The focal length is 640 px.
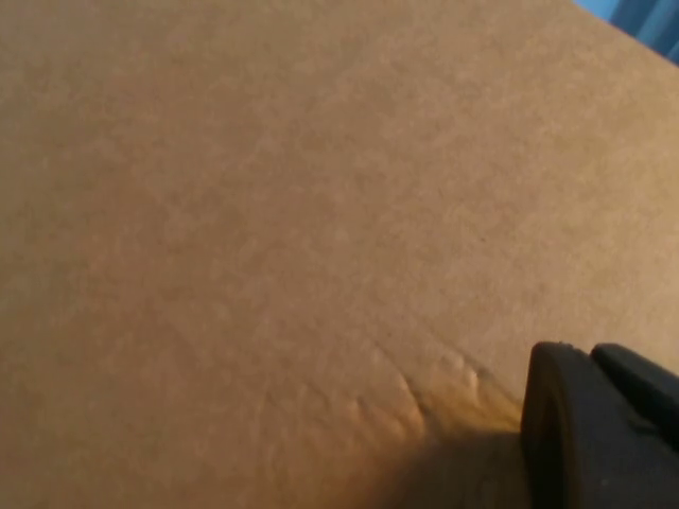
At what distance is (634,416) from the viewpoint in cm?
8.9

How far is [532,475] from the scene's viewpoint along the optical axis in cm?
11.1

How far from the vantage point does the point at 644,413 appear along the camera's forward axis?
0.299ft

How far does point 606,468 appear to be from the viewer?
76mm

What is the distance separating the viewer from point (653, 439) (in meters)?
0.083

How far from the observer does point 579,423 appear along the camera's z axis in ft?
0.282

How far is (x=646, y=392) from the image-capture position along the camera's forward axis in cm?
9.4

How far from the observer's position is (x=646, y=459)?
0.078m

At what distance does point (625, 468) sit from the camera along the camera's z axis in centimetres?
7.6
